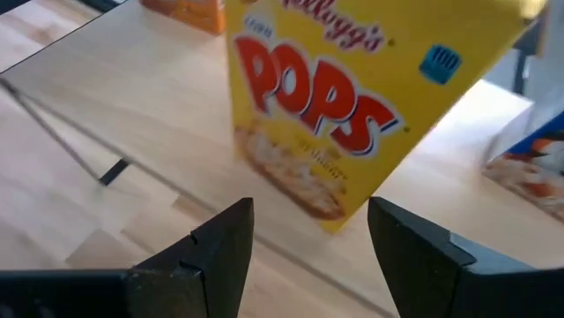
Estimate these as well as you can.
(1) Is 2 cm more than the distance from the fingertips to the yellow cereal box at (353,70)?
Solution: nope
